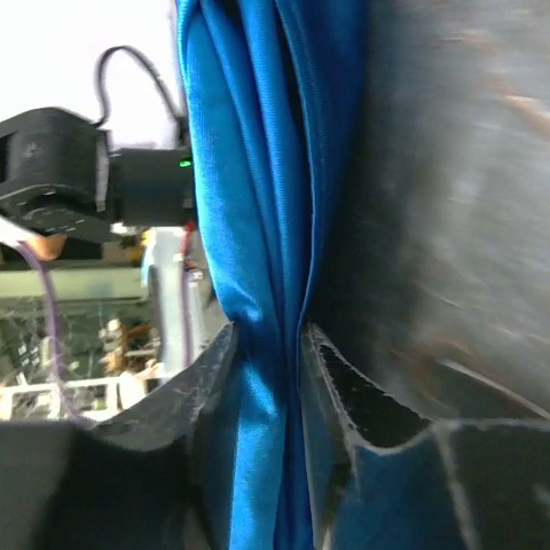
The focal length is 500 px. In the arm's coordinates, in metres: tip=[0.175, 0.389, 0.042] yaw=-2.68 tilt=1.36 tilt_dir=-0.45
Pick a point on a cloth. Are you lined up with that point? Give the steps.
Cloth: at (269, 50)
Where the gripper would land, going straight down: (370, 328)
Offset right in the picture ≈ 0.014 m (as if seen from straight overhead; perspective puts the point's pixel left of the landing spot)
Offset up in the picture ≈ 0.078 m
Picture right, in the arm's axes = (cos(yaw), sin(yaw)) = (cos(-2.68), sin(-2.68)) = (-0.895, -0.445)
Picture up, in the arm's axes = (-sin(yaw), cos(yaw)) = (0.445, -0.895)
Move = offset right × picture right + offset up × picture up = 0.014 × (-0.895, -0.445) + 0.078 × (0.445, -0.895) = (0.022, -0.076) m
Goal = tip + move = (0.175, 0.389) + (0.022, -0.076) = (0.197, 0.313) m
Distance to move = √(0.022² + (-0.076)²) = 0.079 m
Lined up (within 0.02 m)? 0.079 ≥ 0.02, so no
